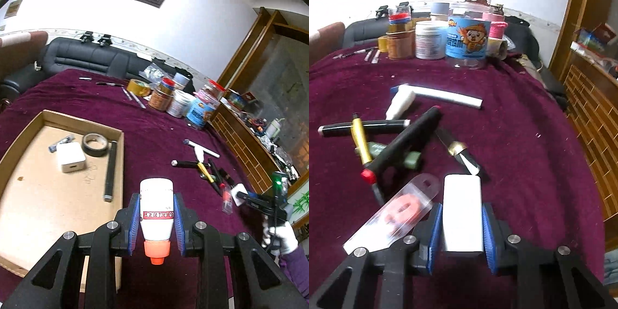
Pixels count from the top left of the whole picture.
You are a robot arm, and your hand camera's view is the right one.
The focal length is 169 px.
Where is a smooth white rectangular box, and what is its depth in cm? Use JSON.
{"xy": [462, 212], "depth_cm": 11.0}
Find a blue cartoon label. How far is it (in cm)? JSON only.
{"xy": [468, 44], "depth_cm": 29.8}
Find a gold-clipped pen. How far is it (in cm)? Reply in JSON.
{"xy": [359, 137], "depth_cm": 16.6}
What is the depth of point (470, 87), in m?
0.291
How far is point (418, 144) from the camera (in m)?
0.197
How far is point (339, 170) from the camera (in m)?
0.162
